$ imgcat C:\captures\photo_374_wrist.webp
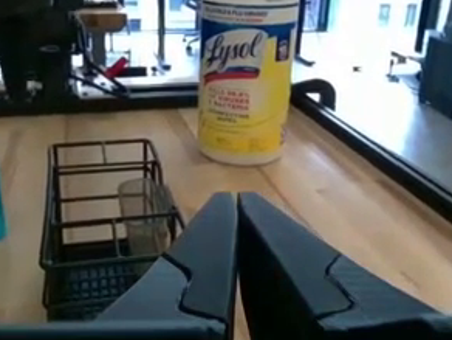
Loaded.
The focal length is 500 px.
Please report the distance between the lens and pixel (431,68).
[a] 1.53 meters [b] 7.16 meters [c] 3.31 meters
c
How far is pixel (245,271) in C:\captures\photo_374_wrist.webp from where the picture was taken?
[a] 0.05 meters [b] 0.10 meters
b
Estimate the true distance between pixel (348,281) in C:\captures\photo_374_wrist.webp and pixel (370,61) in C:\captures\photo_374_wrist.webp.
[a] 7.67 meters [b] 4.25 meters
b
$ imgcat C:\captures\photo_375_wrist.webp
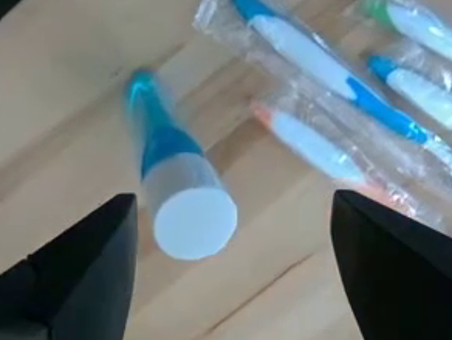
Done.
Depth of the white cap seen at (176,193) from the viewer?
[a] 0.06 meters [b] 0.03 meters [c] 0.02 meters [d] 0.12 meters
d
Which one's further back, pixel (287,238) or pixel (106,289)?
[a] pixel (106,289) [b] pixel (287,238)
b
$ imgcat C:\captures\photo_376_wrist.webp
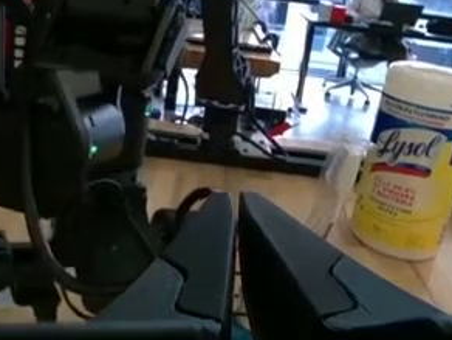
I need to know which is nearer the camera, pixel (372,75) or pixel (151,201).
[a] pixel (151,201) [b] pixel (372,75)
a
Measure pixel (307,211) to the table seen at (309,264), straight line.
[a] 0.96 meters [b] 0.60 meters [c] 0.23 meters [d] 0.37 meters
b
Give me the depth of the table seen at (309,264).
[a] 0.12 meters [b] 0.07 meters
b
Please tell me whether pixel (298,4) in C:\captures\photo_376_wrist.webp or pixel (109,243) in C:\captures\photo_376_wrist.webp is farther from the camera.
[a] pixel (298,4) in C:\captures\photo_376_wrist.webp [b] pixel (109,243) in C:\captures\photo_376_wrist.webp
a
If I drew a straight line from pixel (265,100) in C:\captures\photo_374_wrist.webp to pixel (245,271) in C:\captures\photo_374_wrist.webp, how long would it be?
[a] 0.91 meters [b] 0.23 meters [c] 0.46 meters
c
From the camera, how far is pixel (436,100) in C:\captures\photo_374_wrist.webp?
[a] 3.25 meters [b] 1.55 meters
a
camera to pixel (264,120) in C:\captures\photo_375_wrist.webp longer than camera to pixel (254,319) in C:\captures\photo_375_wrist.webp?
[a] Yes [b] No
b
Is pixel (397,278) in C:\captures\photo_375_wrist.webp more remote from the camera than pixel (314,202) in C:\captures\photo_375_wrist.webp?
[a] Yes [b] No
b
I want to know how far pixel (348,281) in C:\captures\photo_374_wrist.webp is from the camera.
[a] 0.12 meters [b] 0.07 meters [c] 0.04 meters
b
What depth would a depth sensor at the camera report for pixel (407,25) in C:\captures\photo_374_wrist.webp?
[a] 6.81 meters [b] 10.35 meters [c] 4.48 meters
c
